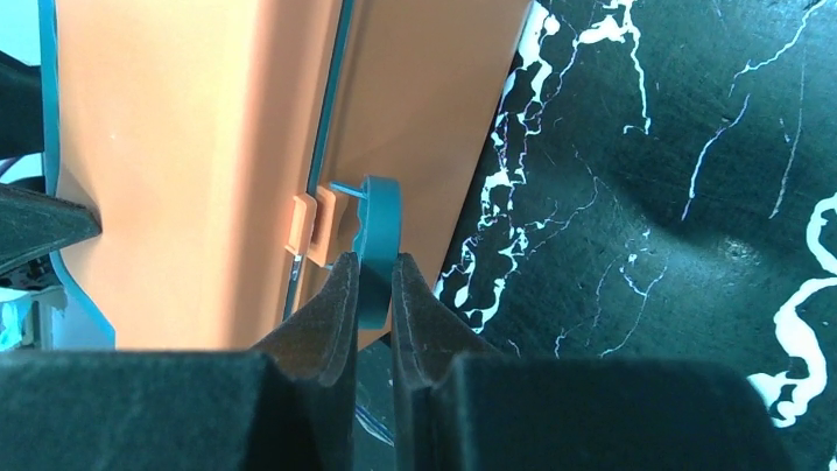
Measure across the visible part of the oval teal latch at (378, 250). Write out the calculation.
Physical size ≈ 3.8 cm
Edges: (364, 179), (389, 305)
Apparent size = √((389 − 364)² + (305 − 179)²) = 128 px
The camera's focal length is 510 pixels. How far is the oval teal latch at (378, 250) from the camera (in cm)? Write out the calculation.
Distance = focal length × physical size ÷ apparent size = 510 × 3.8 ÷ 128 = 15.1 cm
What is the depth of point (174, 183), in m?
0.164
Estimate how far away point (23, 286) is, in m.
0.392
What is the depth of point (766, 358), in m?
0.200
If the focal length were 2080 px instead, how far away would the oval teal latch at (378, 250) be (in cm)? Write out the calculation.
Distance = focal length × physical size ÷ apparent size = 2080 × 3.8 ÷ 128 = 61.8 cm
